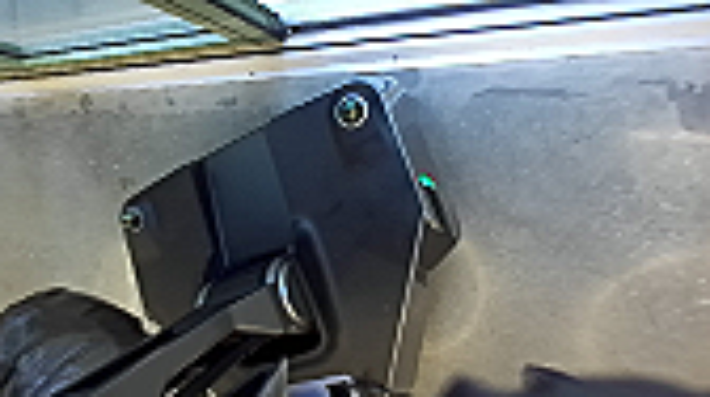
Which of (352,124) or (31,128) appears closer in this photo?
(352,124)

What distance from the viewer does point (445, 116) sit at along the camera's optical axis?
0.89m

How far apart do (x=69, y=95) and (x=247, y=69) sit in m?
0.72

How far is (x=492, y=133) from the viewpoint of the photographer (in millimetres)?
849

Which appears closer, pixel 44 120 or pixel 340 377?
pixel 340 377

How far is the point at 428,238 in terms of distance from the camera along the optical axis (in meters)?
0.61

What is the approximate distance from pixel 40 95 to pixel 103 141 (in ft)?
1.19

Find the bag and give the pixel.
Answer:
(65, 331)

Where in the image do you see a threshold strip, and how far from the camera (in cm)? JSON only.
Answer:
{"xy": [509, 52], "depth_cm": 80.6}

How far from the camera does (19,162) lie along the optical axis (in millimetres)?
1373

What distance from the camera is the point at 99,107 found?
1.23m

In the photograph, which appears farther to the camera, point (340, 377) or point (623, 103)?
point (623, 103)

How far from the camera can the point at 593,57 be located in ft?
2.56

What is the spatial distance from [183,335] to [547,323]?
743 millimetres

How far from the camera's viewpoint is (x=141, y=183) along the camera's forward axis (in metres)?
1.16

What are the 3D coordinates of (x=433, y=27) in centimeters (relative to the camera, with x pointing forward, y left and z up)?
(82.4, -17.1, 37.1)

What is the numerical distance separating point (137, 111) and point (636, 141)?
1.30m

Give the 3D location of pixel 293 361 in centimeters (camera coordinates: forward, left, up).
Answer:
(61.3, 9.7, -26.1)

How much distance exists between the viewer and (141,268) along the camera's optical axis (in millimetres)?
812
